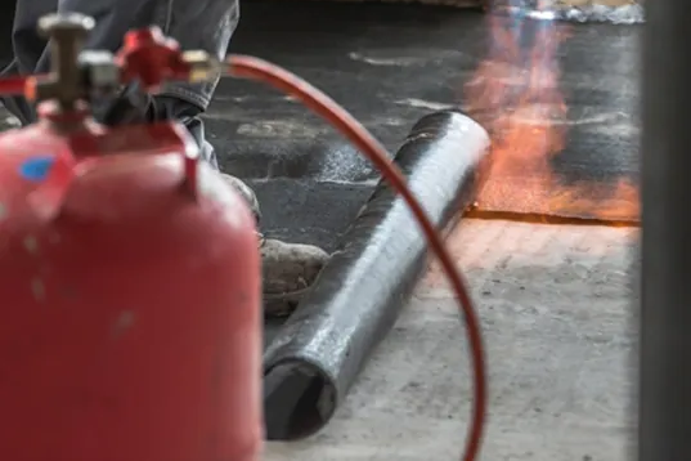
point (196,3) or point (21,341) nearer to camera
point (21,341)
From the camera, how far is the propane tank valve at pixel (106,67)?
1.98 m
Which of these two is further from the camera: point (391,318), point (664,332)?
point (391,318)
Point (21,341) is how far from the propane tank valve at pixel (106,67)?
0.27 m
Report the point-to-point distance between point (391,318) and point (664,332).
0.91 m
